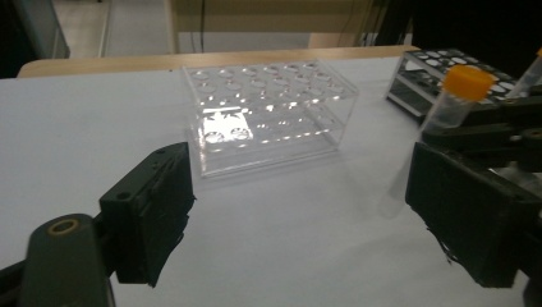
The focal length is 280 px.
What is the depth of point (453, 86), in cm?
13.6
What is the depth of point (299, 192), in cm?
25.6
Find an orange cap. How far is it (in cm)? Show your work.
Position in the image: (469, 82)
Edge pixels: (448, 73), (488, 93)
Size in the image = sqrt((488 - 448)^2 + (93 - 73)^2) = 45 px
True size ≈ 2.1 cm
Depth = focal length * true size / size in the image = 280 * 2.1 / 45 = 13.1 cm
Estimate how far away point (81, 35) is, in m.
2.101
